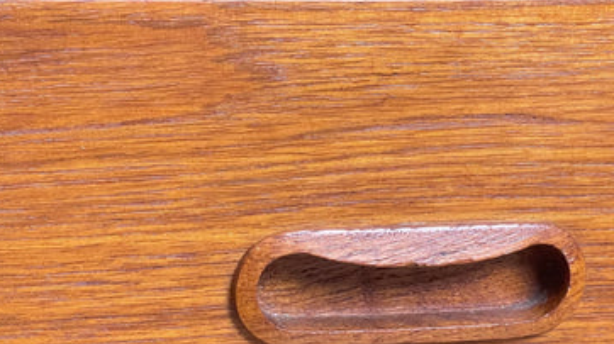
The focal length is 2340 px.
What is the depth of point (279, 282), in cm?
62.9
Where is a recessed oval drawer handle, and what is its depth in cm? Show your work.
Position in the image: (407, 285)
Endpoints: (234, 292), (584, 271)
Size in pixels = √((584 − 234)² + (292 − 271)²) = 351 px
Actual size ≈ 9.4 cm
Depth = focal length × actual size / size in pixels = 2340 × 9.4 / 351 = 62.7 cm
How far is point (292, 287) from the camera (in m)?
0.630
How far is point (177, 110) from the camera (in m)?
0.599
